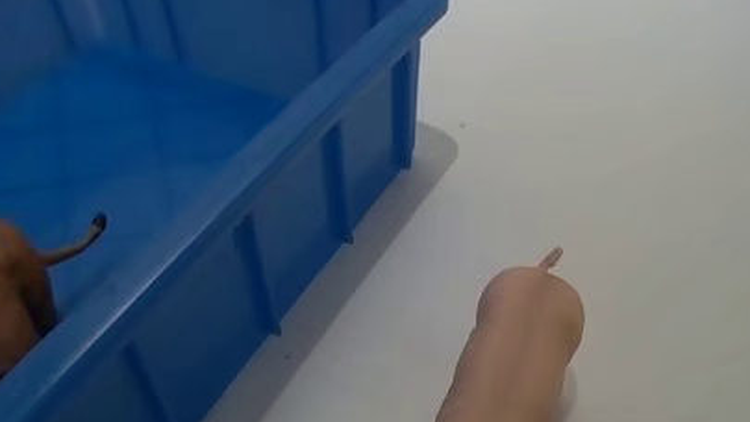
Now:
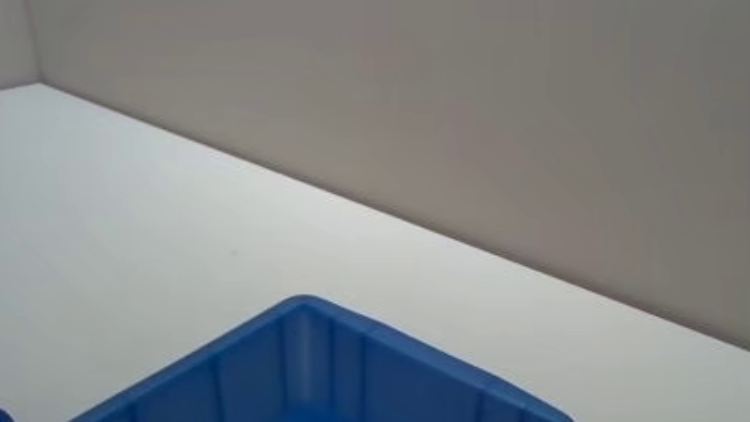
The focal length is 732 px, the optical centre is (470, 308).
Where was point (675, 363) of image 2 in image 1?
out of view
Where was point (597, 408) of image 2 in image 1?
[485, 23]
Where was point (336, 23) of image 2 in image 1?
out of view
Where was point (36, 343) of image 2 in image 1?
out of view
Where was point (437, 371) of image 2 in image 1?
out of view
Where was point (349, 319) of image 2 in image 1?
out of view
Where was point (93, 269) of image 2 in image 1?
out of view
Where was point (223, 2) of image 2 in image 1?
out of view
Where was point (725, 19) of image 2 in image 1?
out of view
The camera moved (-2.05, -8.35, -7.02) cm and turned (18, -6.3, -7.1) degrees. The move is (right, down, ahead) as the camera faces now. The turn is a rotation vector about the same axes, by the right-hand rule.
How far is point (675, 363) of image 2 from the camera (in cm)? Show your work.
Match in image 1: out of view, so can't triangulate
Estimated depth ≈ 51.7 cm
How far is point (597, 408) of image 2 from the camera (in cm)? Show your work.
Match in image 1: (485, 23)
Lens distortion: small
Without the rotation = (485, 23) rotated by (-18, 6.3, 7.1) degrees = (582, 273)
Disparity in y = 273 − 408 = -135 px
Pixels from centre = 273 − 308 = -35 px
Depth = (focal length × move down − pixels from centre × move ahead) / disparity = (732 × (-8.35) − (-35) × (-7.02)) / (-135) = (-6112.2 − 245.7) / (-135) = -6357.9 / (-135) = 47.1 cm
